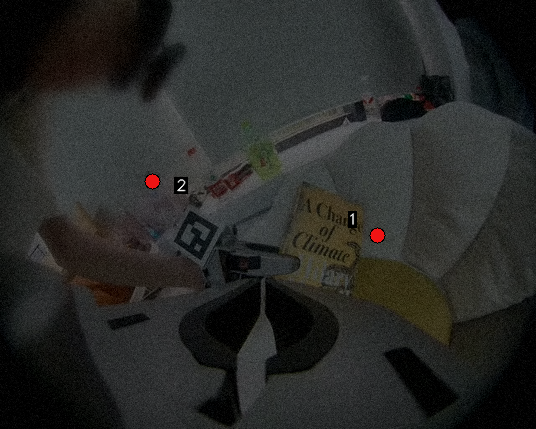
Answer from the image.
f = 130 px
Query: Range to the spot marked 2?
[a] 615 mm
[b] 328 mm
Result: [a] 615 mm
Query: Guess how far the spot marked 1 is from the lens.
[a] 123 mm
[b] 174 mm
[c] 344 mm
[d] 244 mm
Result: [d] 244 mm
